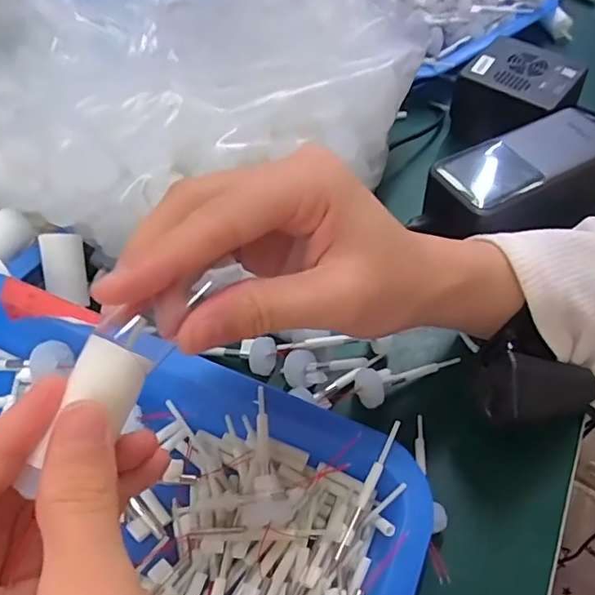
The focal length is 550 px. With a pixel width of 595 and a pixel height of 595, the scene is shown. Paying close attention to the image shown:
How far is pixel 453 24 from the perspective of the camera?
503mm

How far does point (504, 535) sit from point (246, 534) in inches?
4.96

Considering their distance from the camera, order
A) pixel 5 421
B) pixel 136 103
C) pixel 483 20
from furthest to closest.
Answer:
pixel 483 20
pixel 136 103
pixel 5 421

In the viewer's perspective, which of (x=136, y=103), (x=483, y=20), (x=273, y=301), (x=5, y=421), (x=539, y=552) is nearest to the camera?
(x=5, y=421)

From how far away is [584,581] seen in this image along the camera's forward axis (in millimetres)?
731

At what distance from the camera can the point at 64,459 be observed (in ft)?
0.491

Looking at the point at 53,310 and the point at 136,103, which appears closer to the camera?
the point at 53,310

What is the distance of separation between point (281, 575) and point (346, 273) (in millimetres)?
133

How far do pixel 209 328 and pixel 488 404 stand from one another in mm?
132

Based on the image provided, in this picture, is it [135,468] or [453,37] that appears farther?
[453,37]

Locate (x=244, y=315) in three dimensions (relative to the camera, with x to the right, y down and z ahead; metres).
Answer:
(-0.016, 0.007, 0.184)

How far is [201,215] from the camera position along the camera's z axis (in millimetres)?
177

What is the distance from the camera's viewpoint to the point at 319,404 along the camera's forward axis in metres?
0.287

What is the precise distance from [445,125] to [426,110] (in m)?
0.028

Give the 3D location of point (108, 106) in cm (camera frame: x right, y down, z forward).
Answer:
(-9.4, -9.5, 30.9)

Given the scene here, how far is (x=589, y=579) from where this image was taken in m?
0.728

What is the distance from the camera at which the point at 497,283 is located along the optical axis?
233 mm

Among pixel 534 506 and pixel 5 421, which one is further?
pixel 534 506

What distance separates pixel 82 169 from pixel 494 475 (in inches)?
10.52

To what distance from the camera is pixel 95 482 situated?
0.489ft

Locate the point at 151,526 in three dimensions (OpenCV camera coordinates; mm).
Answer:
(-64, 102, 243)

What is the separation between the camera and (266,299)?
18.5 cm

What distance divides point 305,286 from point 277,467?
0.345 ft
